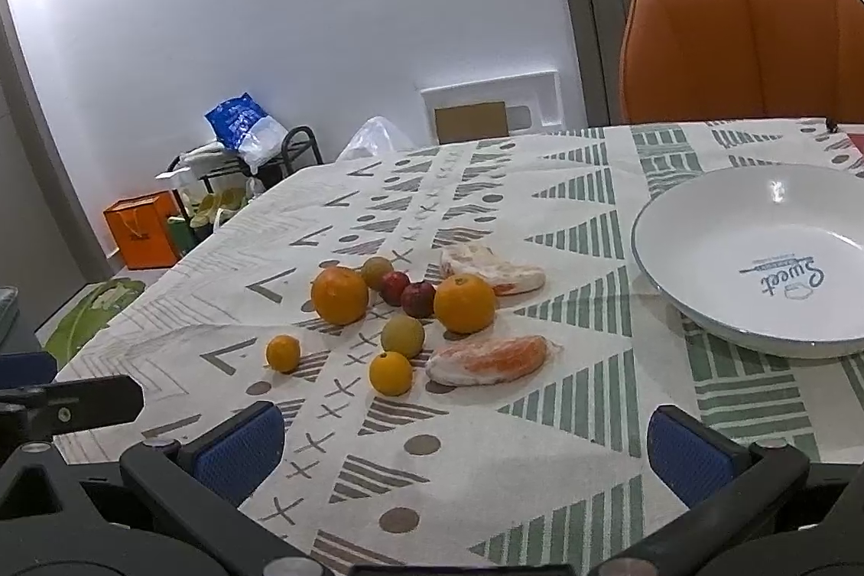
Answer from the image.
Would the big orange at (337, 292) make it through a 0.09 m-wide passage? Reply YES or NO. YES
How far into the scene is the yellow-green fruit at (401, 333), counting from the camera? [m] The yellow-green fruit at (401, 333) sits about 0.34 m away.
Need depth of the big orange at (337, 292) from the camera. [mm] Somewhere near 381 mm.
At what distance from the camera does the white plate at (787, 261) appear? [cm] Its depth is about 33 cm.
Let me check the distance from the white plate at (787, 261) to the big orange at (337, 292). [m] Best guess: 0.30 m.
